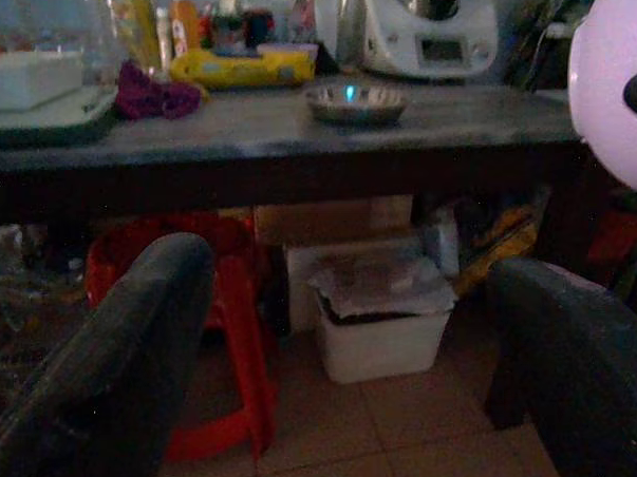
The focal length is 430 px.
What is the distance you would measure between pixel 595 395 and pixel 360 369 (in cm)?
106.1

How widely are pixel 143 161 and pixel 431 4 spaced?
0.72m

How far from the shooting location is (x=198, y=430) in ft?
2.69

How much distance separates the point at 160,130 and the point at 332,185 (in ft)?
0.75

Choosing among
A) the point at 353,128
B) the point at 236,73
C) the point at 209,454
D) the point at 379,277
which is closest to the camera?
the point at 353,128

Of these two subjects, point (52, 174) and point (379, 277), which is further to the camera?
point (379, 277)

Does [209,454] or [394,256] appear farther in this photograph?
[394,256]

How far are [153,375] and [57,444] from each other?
1.7 cm

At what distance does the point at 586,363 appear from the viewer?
66mm

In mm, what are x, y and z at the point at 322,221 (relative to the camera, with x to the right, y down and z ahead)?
(13, -46, 1122)

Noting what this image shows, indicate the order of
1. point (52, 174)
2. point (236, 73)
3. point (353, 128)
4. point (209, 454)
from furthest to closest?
point (209, 454) > point (236, 73) > point (353, 128) > point (52, 174)

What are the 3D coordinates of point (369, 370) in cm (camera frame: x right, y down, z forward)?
(13.1, 34.0, 108.6)

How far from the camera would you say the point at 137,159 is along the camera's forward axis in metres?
0.47

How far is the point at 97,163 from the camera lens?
0.46 metres

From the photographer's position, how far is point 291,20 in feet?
3.34

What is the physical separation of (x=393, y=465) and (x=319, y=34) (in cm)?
99.6

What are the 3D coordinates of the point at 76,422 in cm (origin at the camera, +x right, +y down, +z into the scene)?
(-3.1, 2.4, 5.5)

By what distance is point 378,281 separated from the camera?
1.02 meters

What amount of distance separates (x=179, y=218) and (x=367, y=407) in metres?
0.62

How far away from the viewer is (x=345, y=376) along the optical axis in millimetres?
1081

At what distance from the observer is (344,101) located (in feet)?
2.06

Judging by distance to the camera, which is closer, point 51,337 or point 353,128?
point 353,128

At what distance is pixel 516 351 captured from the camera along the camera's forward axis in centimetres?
8.8
